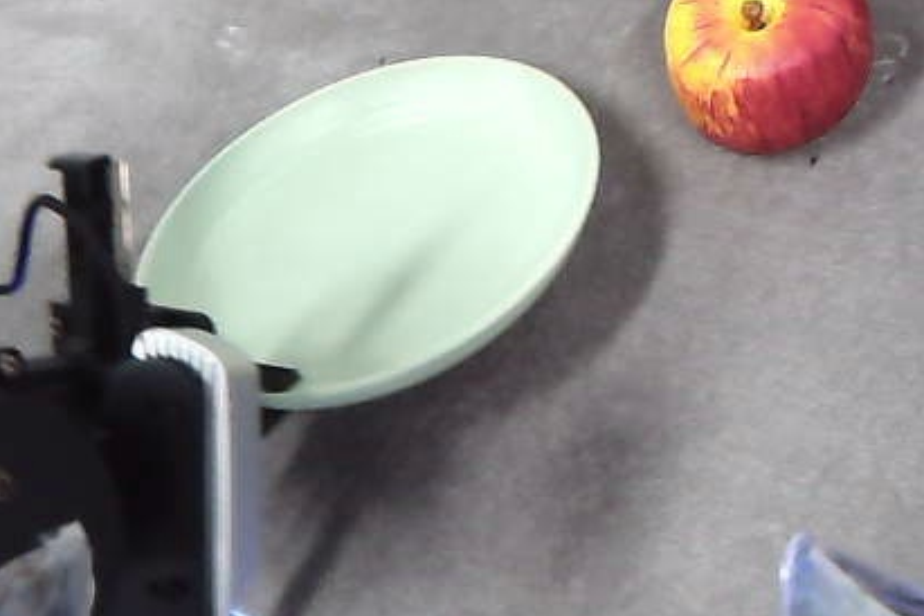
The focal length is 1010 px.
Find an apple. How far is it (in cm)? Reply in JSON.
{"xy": [765, 39], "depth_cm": 34.3}
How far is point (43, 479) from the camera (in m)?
0.231
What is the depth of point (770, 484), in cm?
34.2
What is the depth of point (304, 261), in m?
0.439
